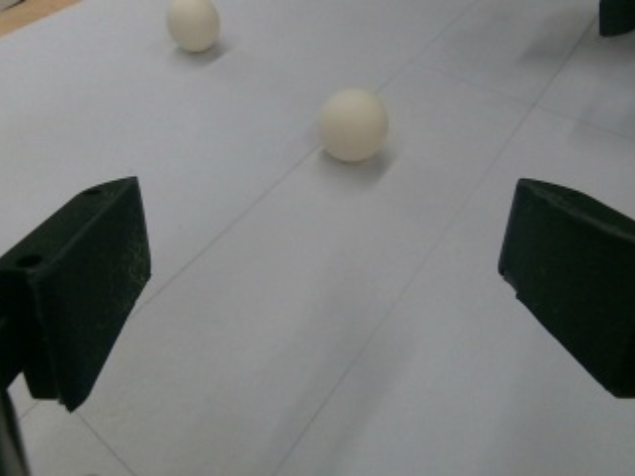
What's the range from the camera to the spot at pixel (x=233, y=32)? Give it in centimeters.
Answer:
34.9
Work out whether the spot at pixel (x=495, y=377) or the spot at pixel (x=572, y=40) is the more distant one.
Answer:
spot at pixel (x=572, y=40)
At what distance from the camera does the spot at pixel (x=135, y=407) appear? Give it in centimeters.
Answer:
16.5
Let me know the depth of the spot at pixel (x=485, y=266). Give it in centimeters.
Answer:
21.1
